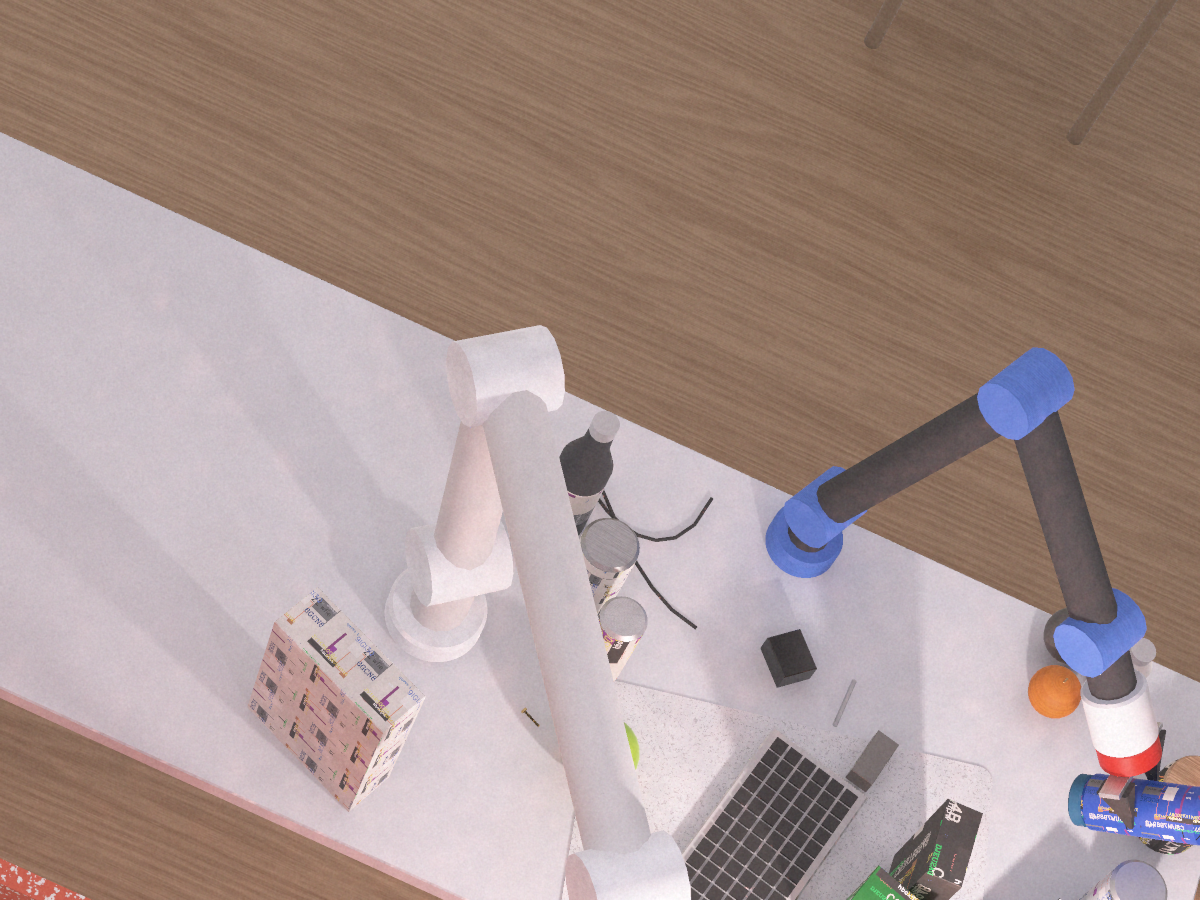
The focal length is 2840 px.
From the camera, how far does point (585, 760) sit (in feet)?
8.656

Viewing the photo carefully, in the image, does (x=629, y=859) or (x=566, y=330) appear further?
(x=566, y=330)

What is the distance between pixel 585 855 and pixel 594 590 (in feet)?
1.833

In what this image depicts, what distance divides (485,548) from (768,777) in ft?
1.434

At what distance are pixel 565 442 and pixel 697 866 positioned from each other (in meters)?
0.530

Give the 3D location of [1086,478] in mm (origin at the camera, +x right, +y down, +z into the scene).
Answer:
(771, 45, 4509)

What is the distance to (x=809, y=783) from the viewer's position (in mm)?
3136

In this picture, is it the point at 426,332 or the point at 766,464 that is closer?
the point at 426,332

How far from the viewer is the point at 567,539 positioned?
2.694 m

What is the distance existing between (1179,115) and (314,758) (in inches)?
97.51

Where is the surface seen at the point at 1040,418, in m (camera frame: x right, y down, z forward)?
(0.433, -0.031, 2.793)

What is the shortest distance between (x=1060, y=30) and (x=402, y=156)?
122.1cm

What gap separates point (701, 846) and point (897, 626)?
0.383 metres

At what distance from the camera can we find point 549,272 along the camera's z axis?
4456 mm

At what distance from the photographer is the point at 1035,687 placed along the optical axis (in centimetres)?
323.4

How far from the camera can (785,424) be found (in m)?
4.426

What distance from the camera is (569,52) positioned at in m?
4.662

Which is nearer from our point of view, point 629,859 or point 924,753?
point 629,859

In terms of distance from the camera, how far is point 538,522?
8.826ft

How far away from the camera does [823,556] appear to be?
3.255 m

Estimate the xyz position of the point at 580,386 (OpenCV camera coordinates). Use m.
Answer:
(-0.030, -0.098, 4.372)

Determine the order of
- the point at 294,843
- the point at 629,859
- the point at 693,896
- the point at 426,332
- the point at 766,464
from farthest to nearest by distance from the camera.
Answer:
the point at 766,464
the point at 294,843
the point at 426,332
the point at 693,896
the point at 629,859

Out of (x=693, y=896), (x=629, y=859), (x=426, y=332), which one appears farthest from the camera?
(x=426, y=332)
